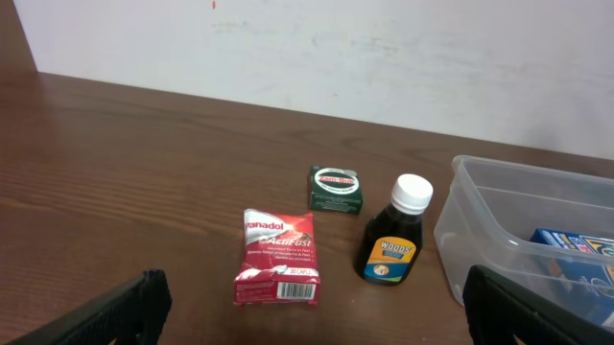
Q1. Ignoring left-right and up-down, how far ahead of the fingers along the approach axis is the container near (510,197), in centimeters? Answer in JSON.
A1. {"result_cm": 22.8}

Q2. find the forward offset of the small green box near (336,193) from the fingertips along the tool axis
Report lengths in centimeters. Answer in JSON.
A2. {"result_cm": 24.9}

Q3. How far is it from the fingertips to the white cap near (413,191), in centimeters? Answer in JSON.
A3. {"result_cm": 16.6}

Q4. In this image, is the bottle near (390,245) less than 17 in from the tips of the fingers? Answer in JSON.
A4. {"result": true}

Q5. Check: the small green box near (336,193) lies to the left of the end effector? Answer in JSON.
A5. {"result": false}

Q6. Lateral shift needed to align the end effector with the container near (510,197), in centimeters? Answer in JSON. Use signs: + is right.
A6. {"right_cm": 22.5}

